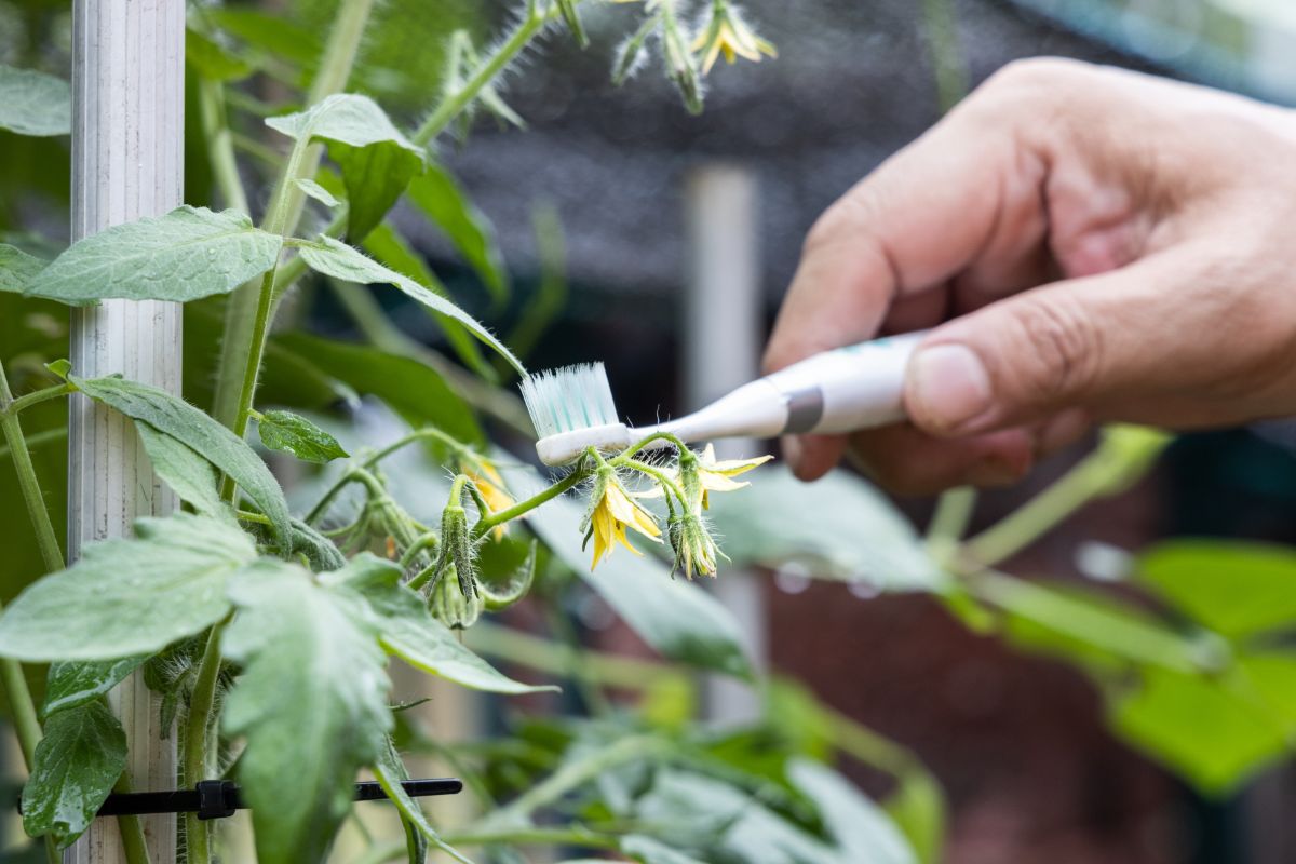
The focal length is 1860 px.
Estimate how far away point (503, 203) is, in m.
0.687
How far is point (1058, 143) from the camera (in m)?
0.440
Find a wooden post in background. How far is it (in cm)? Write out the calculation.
Pixel: (727, 367)
Edges: (719, 164), (739, 720)
Span in the image = √((739 - 719)² + (720 - 164)²) = 556 px
True span ≈ 20.0 cm
Distance = focal length × true span / span in the image = 1860 × 20.0 / 556 = 66.9 cm
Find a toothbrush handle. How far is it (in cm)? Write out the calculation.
Pixel: (848, 387)
Edges: (786, 408), (926, 335)
Span in the image = √((926 - 786)² + (408 - 335)²) = 158 px
True span ≈ 3.2 cm
Distance = focal length × true span / span in the image = 1860 × 3.2 / 158 = 37.7 cm
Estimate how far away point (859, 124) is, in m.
0.677
